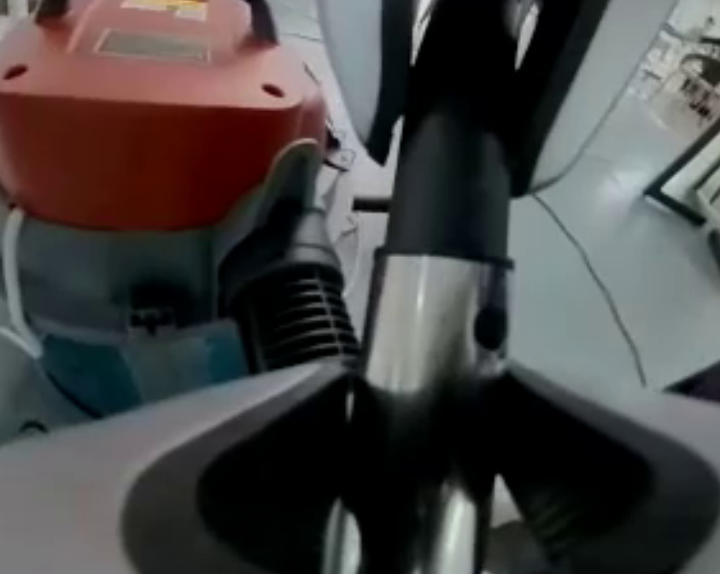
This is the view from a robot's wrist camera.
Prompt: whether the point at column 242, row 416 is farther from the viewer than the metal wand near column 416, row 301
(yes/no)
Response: No

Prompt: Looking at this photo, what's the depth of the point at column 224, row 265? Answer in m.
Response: The camera is 0.183 m from the point at column 224, row 265.

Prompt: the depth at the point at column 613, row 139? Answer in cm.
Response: Its depth is about 147.4 cm.

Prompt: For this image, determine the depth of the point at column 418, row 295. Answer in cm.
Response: That's 10.3 cm.

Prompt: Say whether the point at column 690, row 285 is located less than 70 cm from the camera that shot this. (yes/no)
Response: No

